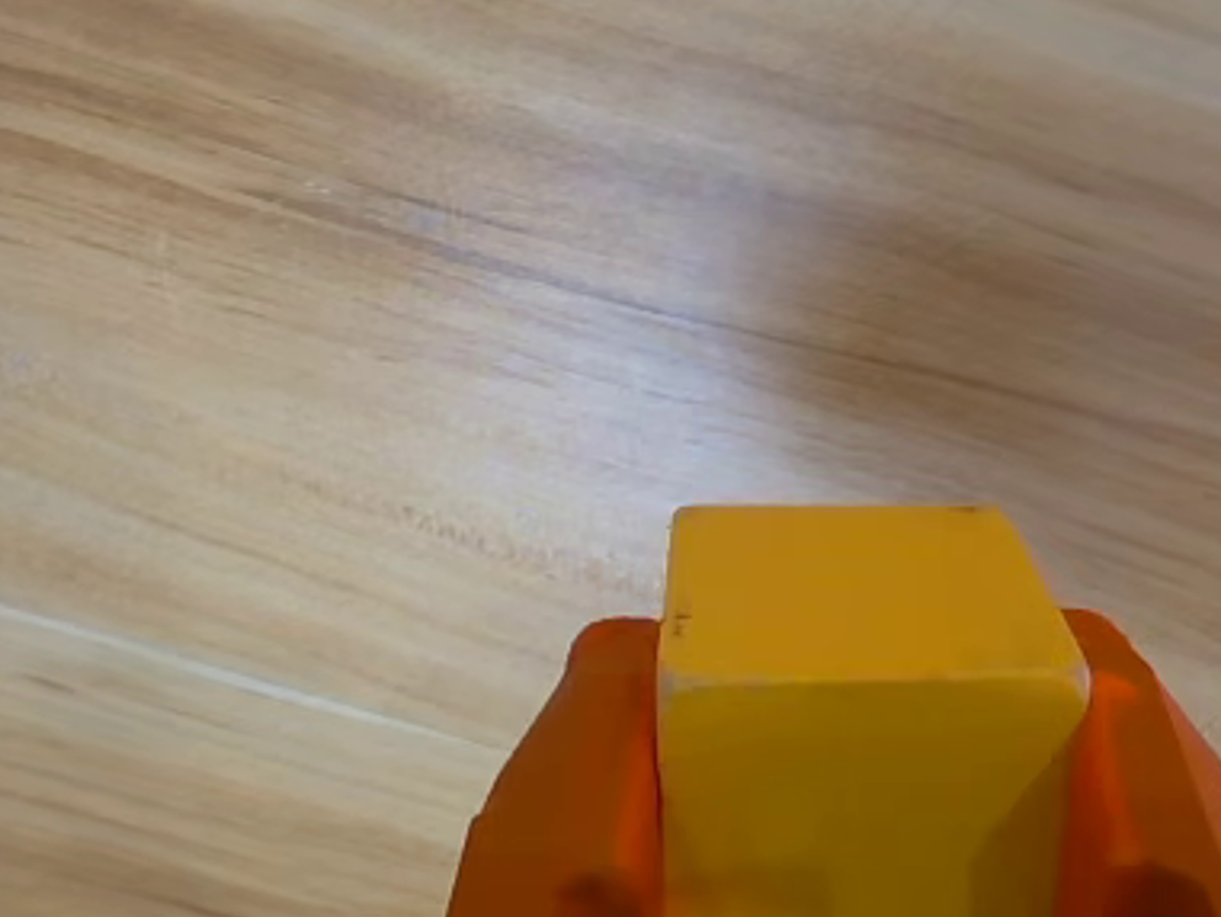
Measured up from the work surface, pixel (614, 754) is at 121 millimetres.
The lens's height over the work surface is 222 millimetres.
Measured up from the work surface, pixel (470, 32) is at 0 millimetres.
